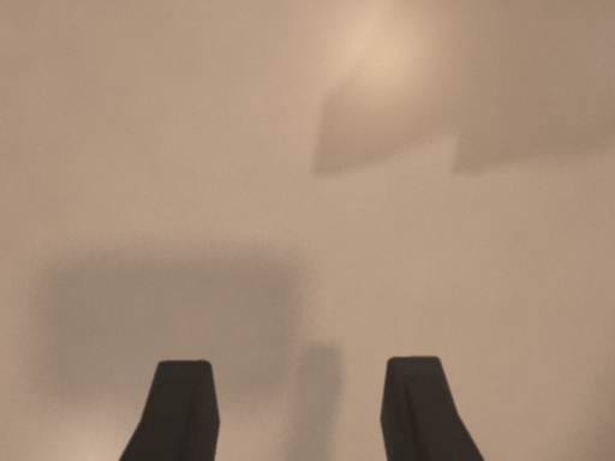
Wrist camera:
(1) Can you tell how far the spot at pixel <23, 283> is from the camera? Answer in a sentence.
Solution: In this image, the depth of the spot at pixel <23, 283> is roughly 6.1 in.
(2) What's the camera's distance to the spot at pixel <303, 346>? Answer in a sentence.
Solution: The z-distance from the camera to the spot at pixel <303, 346> is 6.3 in.
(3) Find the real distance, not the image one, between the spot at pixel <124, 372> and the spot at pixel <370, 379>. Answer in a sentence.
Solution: The actual distance between the spot at pixel <124, 372> and the spot at pixel <370, 379> is close to 3.2 in.
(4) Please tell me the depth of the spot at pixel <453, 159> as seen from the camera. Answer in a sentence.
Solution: The camera sees the spot at pixel <453, 159> at a depth of 6.0 in.
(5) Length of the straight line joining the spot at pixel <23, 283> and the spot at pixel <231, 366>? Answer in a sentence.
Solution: Going straight from the spot at pixel <23, 283> to the spot at pixel <231, 366> covers 2.8 in.
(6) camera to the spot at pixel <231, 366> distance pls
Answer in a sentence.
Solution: The spot at pixel <231, 366> has a depth from the camera of 6.3 in.
